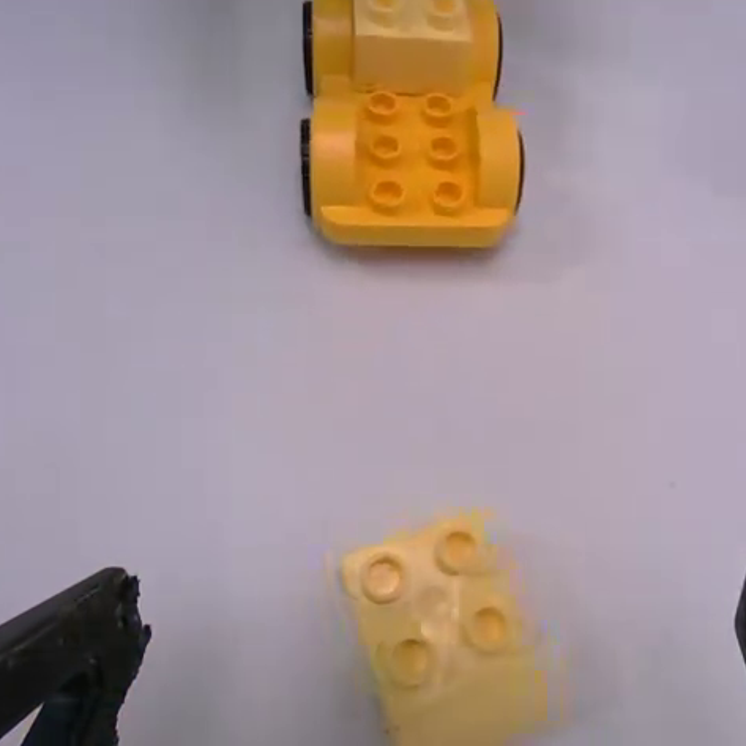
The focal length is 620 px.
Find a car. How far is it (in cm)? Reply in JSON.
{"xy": [409, 179], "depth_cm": 16.8}
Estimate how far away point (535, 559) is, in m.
0.151
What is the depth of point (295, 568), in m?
0.143
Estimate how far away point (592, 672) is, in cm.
14.2
